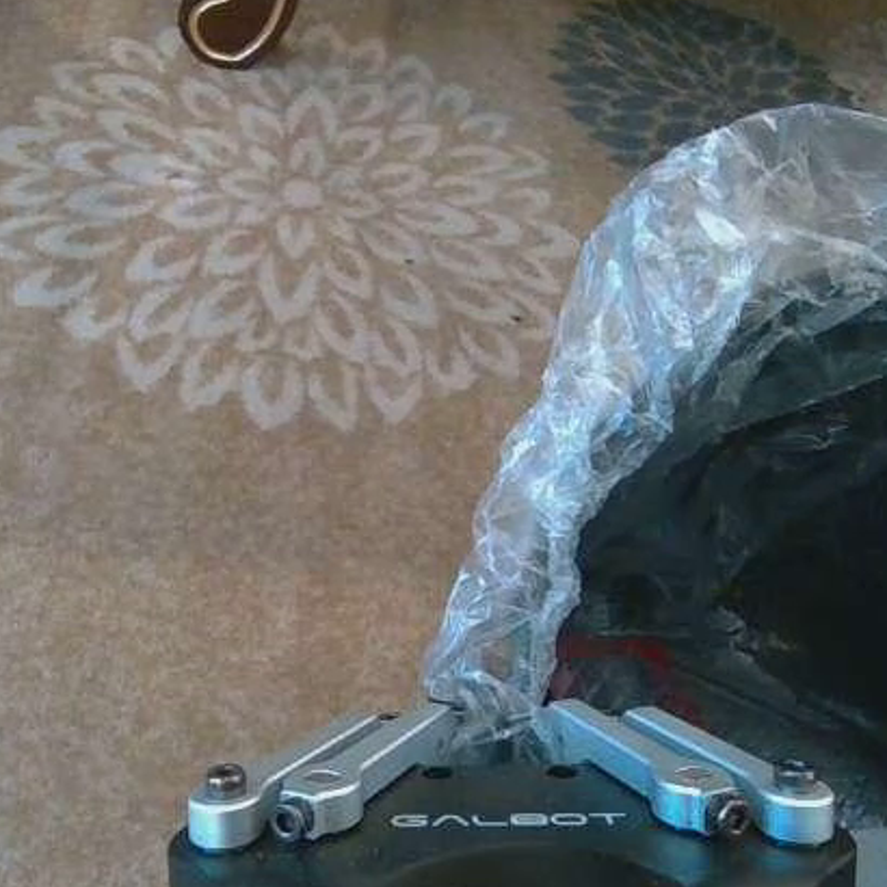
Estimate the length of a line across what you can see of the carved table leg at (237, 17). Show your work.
True size ≈ 9.0 cm
Edges: (180, 17), (290, 17)
Size in pixels = 290 - 180 = 110 px
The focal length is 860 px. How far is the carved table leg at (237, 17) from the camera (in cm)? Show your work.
Depth = focal length × true size / size in pixels = 860 × 9.0 / 110 = 70.4 cm
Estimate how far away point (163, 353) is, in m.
0.569
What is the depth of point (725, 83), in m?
0.898
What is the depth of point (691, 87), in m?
0.878
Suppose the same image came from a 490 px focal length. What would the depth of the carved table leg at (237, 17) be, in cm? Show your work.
Depth = focal length × true size / size in pixels = 490 × 9.0 / 110 = 40.1 cm
